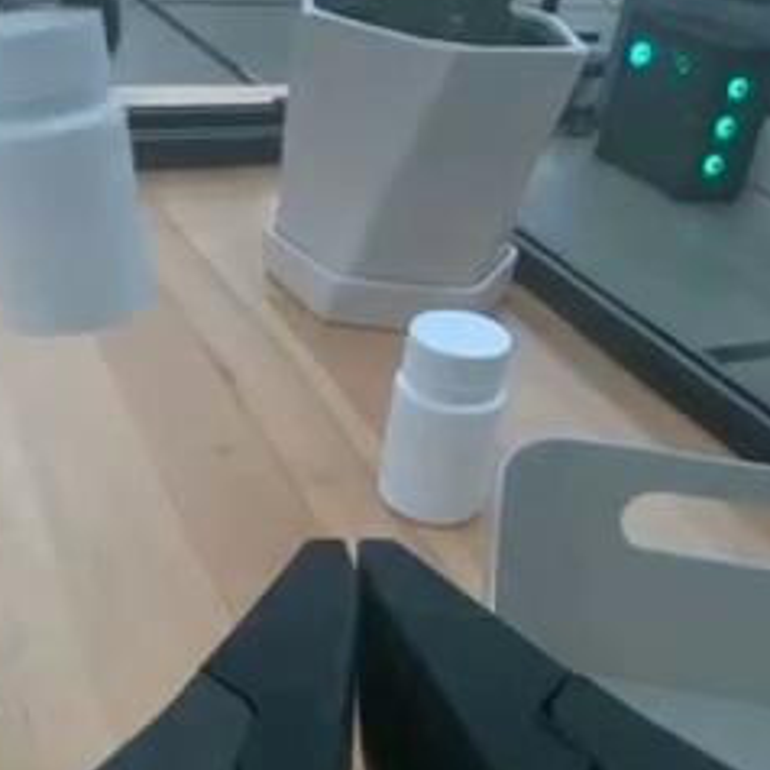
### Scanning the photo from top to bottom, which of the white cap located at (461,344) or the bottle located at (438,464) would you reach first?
The white cap.

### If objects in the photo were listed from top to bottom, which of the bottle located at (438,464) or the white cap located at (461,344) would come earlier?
The white cap.

